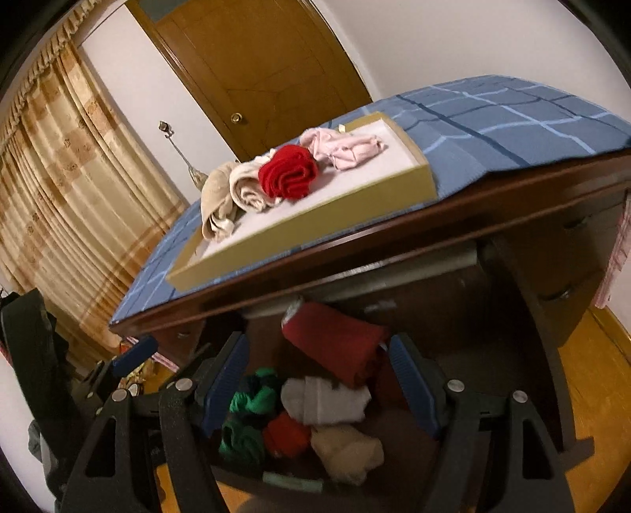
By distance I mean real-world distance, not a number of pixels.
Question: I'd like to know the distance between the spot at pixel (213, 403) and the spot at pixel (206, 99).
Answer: 153.2 cm

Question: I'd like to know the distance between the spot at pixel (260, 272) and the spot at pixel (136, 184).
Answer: 140.6 cm

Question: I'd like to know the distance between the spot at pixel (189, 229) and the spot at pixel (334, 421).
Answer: 51.5 cm

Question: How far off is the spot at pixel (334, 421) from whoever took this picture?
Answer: 20.4 cm

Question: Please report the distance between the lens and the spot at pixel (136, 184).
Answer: 105.7 cm

